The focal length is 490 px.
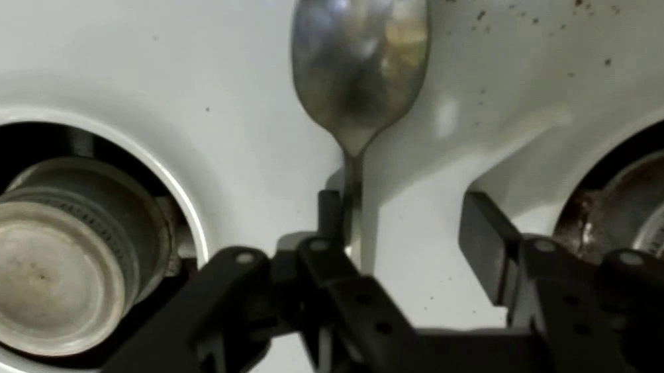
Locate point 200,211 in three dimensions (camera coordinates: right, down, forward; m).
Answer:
(-0.047, 0.009, 0.173)

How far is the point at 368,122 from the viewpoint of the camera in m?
0.152

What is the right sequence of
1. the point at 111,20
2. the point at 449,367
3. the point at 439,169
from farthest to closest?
the point at 439,169 → the point at 111,20 → the point at 449,367

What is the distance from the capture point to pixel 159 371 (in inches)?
3.26

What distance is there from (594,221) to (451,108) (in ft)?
0.236

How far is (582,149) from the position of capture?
0.549ft

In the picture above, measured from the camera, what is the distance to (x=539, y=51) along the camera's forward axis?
155 mm

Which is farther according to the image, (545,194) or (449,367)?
(545,194)

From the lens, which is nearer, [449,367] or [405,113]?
[449,367]

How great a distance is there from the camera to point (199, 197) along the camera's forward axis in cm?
17.1

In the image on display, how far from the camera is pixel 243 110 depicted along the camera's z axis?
160mm

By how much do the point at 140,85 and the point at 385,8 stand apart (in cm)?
8.2

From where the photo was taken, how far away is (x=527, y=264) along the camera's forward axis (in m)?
0.120

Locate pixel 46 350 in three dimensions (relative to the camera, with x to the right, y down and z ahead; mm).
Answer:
(-101, 58, 170)

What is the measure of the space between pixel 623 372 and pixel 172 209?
154 mm

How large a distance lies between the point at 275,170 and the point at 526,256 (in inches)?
3.33

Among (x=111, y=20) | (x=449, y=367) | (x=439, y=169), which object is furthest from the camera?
(x=439, y=169)

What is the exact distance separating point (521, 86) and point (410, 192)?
0.050 m

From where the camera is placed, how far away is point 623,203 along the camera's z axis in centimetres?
17.5

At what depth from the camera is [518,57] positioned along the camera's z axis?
0.155 meters

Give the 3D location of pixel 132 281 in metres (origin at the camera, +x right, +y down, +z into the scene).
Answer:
(-0.070, 0.033, 0.168)

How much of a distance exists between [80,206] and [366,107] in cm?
10.0
